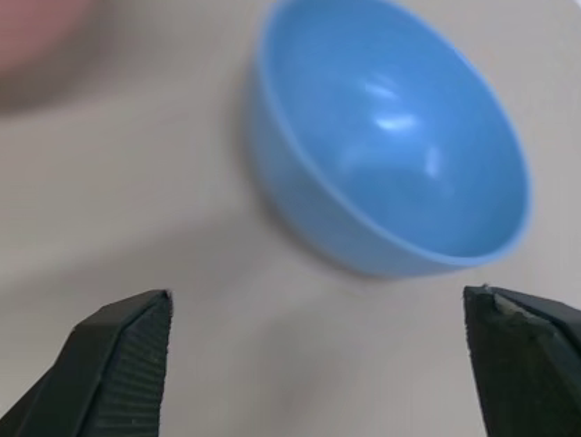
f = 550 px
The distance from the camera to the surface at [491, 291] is 4 in.
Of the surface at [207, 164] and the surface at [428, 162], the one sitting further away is the surface at [428, 162].
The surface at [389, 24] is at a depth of 10 in.
